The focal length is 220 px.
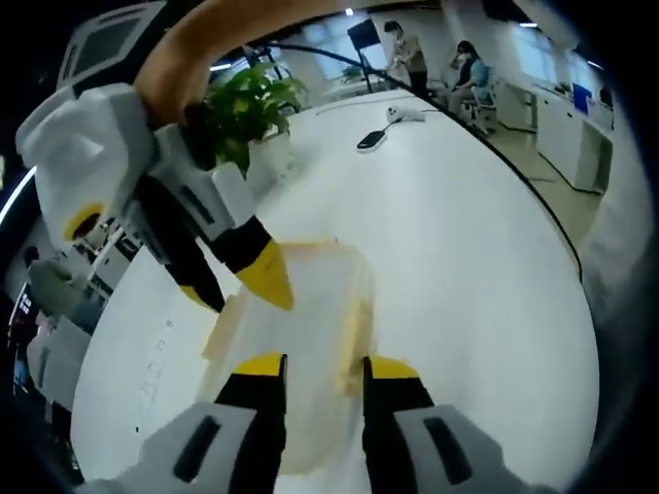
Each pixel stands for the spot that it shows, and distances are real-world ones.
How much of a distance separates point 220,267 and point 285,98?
37.2 centimetres

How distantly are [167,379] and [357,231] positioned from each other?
35.7 cm

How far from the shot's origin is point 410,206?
0.969 ft

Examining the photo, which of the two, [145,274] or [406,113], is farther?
[406,113]

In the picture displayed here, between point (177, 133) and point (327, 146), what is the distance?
0.588m

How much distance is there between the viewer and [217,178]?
88mm

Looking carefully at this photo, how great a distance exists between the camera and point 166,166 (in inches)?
2.98

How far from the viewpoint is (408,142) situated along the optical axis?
458 millimetres

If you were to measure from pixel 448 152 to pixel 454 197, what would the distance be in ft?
0.564

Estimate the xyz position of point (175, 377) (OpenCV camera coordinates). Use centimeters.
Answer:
(-21.2, 17.1, 21.2)

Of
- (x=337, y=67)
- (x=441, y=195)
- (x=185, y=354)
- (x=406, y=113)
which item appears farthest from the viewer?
(x=337, y=67)

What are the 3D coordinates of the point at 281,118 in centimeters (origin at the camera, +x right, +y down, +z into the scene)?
(-10.5, -30.9, 42.0)

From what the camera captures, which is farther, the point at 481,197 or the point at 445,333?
the point at 481,197

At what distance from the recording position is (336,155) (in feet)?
1.685

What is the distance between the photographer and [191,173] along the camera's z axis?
0.272ft

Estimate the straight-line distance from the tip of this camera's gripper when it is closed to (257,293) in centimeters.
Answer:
4.8

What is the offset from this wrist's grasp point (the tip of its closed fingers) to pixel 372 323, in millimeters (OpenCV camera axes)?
(45, 15, 71)

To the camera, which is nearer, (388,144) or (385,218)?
(385,218)

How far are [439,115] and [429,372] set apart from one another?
77.8 cm

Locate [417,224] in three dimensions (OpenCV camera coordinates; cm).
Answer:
(11.8, -3.9, 26.7)

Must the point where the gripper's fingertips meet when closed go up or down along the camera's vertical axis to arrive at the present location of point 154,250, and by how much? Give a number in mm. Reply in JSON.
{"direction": "up", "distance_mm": 53}

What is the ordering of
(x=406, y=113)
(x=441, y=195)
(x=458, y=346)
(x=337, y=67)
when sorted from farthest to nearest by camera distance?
(x=337, y=67) > (x=406, y=113) > (x=441, y=195) > (x=458, y=346)

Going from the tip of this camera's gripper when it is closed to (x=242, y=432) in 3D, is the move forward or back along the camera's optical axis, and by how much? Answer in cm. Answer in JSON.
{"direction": "back", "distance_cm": 8.0}

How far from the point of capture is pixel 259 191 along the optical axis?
49.8cm

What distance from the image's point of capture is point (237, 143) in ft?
1.233

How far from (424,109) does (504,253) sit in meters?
0.767

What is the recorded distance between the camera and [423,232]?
25.5 cm
